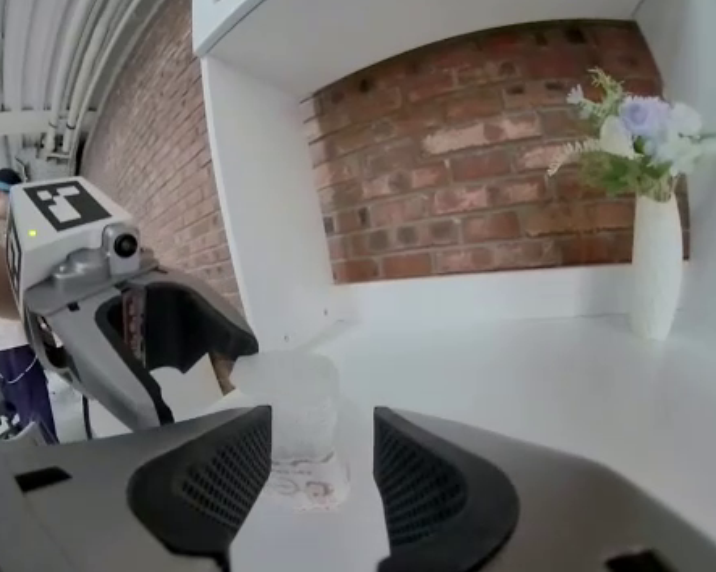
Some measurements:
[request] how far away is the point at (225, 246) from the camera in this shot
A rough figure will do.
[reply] 0.77 meters
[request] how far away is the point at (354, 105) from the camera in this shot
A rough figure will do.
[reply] 0.48 meters
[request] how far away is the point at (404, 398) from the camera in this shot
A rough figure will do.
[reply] 0.26 meters
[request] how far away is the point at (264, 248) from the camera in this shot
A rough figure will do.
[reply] 0.36 meters
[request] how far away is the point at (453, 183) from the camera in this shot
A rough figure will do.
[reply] 0.46 meters
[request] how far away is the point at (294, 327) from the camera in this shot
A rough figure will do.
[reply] 0.41 meters
